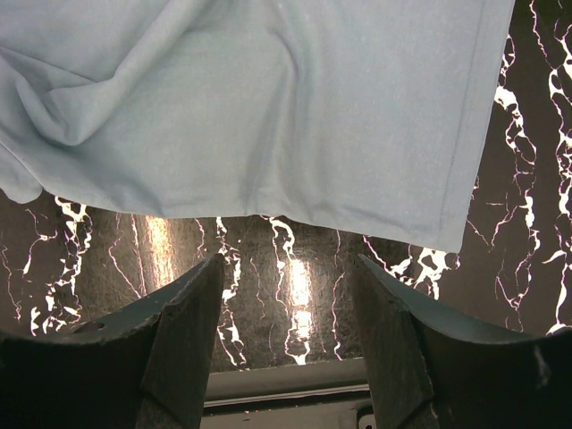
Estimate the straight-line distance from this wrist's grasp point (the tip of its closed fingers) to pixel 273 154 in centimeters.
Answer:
17.0

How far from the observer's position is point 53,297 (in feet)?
1.04

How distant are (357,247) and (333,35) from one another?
18.3cm

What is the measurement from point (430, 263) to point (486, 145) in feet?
0.38

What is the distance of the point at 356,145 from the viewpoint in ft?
0.99

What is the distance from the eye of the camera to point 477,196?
12.49 inches

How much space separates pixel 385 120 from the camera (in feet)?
0.99

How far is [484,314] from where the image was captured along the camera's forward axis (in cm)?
33.7

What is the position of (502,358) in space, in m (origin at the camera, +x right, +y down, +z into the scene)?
(0.028, 0.019, 0.046)

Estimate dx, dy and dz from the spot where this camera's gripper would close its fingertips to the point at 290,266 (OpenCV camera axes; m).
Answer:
(0.002, 0.025, 0.172)

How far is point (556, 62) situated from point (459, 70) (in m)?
0.09

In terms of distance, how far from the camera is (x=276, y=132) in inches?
11.74

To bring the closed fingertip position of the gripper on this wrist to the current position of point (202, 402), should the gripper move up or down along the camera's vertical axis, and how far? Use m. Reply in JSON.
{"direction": "down", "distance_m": 0.041}

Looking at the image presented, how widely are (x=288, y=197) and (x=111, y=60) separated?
18.3 cm

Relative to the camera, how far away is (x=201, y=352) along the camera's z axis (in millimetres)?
113

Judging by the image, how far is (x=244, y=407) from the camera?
34.3 centimetres

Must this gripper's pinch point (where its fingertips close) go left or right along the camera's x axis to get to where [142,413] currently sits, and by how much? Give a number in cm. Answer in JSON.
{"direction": "left", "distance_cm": 2.8}

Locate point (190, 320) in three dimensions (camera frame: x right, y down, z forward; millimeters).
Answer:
(-29, 30, 101)

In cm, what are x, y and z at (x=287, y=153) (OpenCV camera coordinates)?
(-0.2, -5.6, 30.1)

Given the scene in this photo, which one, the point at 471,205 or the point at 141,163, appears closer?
the point at 141,163

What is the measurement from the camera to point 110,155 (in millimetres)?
292

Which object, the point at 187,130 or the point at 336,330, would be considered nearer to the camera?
the point at 187,130

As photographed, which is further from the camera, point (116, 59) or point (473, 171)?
point (473, 171)

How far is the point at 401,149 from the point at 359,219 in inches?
2.79

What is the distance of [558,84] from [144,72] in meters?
0.35
